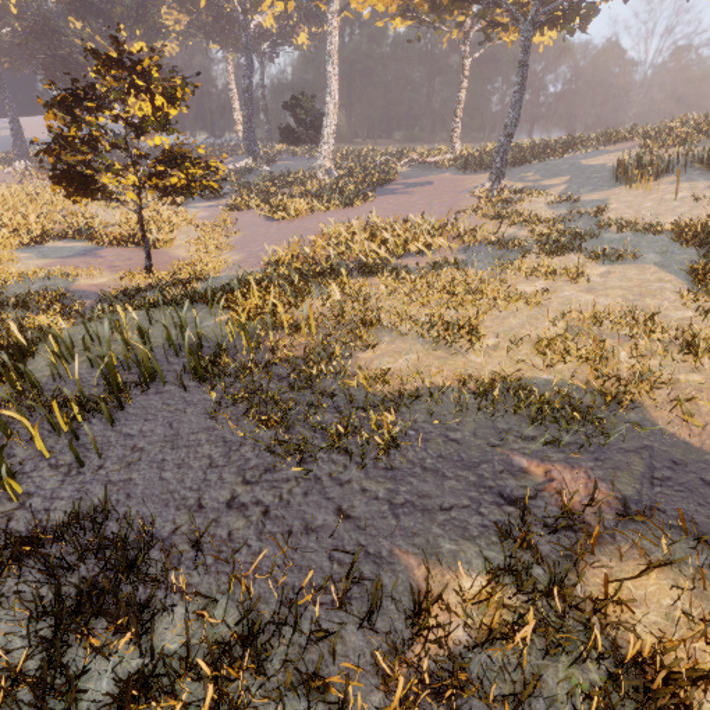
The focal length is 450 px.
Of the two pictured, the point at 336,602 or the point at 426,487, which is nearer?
the point at 336,602

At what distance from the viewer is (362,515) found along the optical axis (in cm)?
534

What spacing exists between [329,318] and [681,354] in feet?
24.0

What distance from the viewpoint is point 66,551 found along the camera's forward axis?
541 cm

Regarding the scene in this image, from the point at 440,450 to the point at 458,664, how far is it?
9.76 feet

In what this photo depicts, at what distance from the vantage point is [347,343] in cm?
971

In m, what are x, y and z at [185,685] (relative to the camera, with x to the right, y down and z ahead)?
(-1.41, 2.77, 3.65)

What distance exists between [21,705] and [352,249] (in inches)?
590

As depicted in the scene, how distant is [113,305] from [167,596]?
35.8 ft

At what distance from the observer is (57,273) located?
667 inches

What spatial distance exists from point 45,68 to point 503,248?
48047mm

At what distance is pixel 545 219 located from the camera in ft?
54.3

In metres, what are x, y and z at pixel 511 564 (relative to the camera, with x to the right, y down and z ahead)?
(1.62, 2.16, 4.47)

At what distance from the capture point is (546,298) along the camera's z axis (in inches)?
418

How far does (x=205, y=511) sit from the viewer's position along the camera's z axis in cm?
574

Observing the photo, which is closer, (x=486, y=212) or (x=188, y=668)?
(x=188, y=668)

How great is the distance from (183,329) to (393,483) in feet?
23.4

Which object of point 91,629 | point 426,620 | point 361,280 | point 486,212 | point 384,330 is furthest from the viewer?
point 486,212

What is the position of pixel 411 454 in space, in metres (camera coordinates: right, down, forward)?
(0.80, 1.42, 6.23)

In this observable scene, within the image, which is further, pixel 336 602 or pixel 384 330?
pixel 384 330

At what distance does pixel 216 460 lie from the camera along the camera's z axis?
667cm

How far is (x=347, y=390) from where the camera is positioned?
8.03m

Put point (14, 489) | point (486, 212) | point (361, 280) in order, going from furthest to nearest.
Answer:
point (486, 212) > point (361, 280) > point (14, 489)
